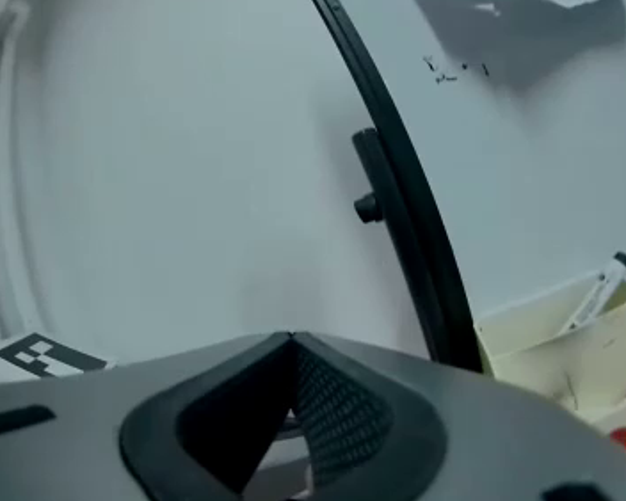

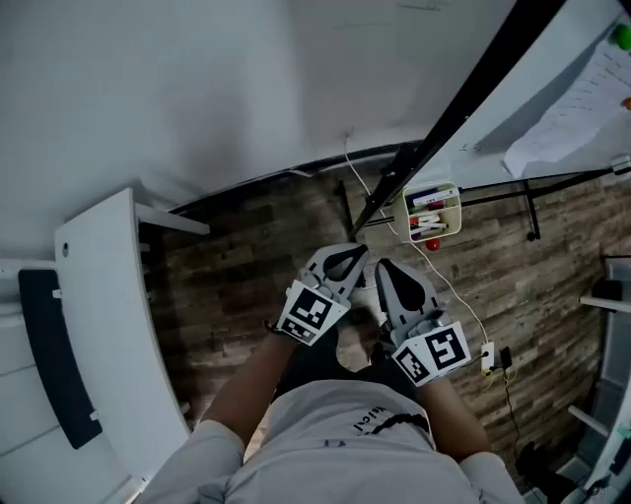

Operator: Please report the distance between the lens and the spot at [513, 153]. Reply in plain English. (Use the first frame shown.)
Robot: Looking through the camera, the spot at [513, 153] is about 16.4 centimeters away.
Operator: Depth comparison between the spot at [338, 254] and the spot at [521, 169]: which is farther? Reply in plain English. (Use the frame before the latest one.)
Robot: Of the spot at [338, 254] and the spot at [521, 169], the more remote from the camera is the spot at [338, 254].
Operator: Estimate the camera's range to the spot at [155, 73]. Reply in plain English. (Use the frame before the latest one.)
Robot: The camera is separated from the spot at [155, 73] by 66.1 centimeters.
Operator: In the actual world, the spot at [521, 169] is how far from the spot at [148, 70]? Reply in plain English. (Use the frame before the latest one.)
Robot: Taking depth into account, the spot at [521, 169] and the spot at [148, 70] are 100.9 centimeters apart.
